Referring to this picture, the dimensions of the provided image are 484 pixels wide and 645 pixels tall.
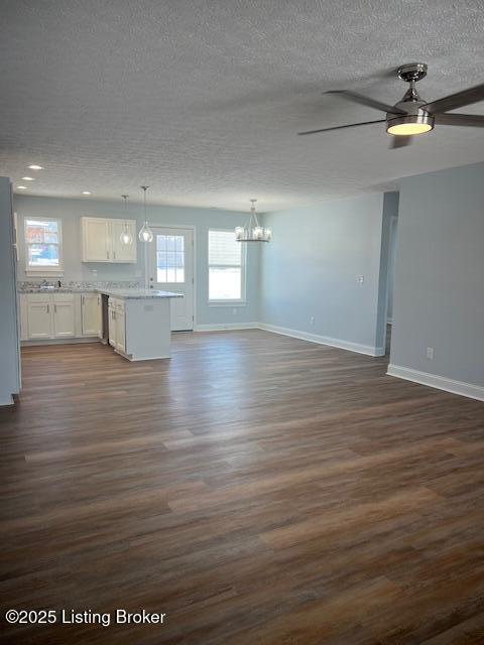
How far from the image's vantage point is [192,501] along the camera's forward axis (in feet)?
8.86

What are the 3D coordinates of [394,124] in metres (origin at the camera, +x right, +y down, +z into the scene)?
(0.81, -1.05, 2.44)

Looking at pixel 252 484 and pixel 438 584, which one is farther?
pixel 252 484

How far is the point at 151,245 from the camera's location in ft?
29.0

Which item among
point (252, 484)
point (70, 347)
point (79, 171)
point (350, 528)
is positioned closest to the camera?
point (350, 528)

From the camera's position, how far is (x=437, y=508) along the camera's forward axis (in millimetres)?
2658

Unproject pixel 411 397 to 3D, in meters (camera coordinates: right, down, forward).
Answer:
(1.81, 0.80, 4.89)

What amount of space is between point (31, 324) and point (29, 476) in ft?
16.4

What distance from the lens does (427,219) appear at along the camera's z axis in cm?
539

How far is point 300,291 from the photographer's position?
28.5ft

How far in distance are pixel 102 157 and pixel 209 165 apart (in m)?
1.13

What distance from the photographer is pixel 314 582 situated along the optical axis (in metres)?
2.03

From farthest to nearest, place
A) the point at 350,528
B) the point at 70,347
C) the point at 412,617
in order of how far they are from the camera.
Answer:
the point at 70,347 → the point at 350,528 → the point at 412,617

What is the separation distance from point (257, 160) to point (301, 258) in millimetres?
3964

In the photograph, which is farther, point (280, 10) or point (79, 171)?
point (79, 171)

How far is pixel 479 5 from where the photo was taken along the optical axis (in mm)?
1908

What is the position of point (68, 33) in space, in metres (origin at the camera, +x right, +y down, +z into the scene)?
(-0.83, -1.39, 2.20)

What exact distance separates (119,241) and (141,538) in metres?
6.63

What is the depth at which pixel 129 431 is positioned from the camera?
380cm

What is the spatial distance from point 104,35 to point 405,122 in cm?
157

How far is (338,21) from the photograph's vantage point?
2.08 meters

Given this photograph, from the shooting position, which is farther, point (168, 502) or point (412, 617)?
point (168, 502)

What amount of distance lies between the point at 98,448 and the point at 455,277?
407cm
